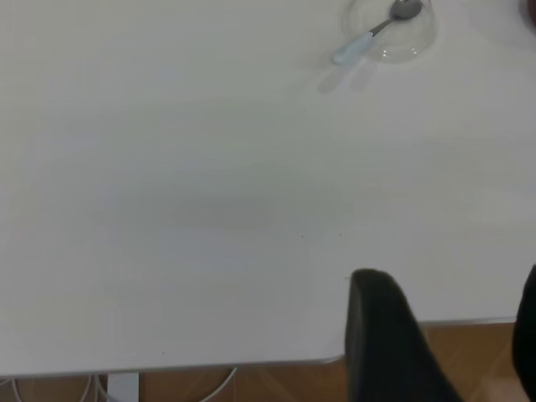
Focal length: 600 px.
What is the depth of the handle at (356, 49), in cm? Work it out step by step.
True size ~ 4.4 cm
Edge pixels: (333, 63), (372, 41)
Size in the image = sqrt((372 - 333)**2 + (63 - 41)**2) = 45 px
Distance from the camera = focal length * true size / size in the image = 600 * 4.4 / 45 = 58.7 cm
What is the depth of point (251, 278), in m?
0.472
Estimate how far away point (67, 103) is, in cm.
53.8
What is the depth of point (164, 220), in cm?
49.2
